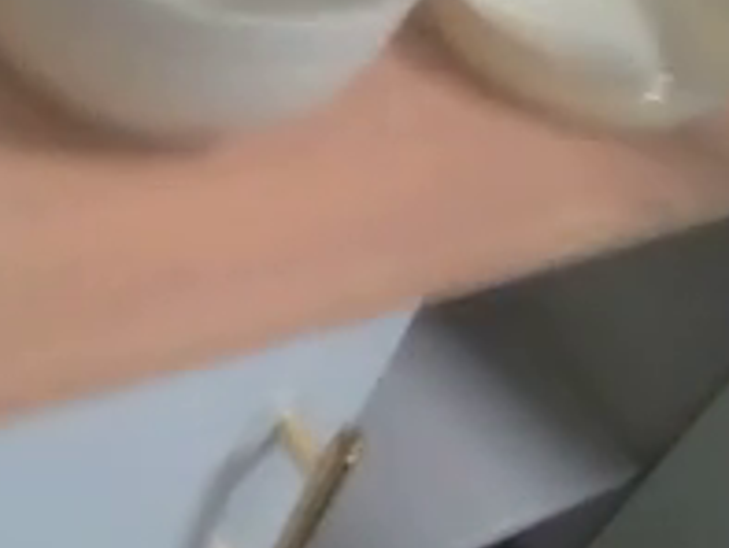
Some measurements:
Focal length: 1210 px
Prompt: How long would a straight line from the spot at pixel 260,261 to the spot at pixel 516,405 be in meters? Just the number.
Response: 0.519

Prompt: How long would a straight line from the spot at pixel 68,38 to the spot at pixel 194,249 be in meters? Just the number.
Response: 0.057

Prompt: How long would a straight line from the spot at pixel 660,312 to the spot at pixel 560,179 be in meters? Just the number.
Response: 0.416

